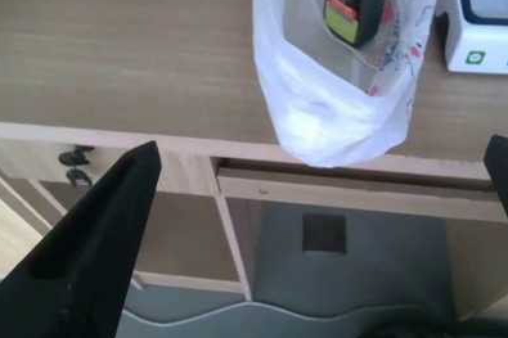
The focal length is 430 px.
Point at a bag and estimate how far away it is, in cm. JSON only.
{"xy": [337, 88], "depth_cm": 30.8}
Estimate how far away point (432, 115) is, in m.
0.43
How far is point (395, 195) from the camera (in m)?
0.49
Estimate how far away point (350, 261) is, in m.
1.05
